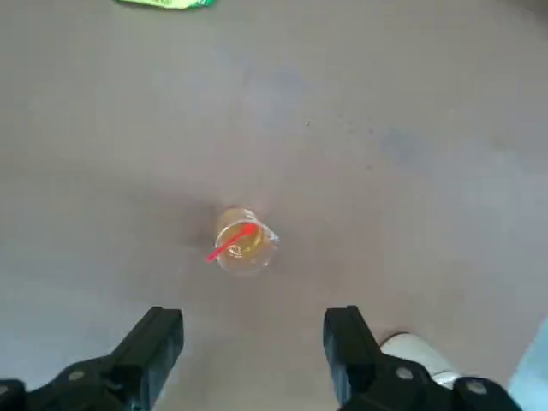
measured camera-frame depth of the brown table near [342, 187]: 54 cm
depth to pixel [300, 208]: 53 cm
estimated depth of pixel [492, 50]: 54 cm
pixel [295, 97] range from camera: 49 cm
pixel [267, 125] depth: 49 cm
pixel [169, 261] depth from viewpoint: 51 cm
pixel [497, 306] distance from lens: 66 cm
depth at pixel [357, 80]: 50 cm
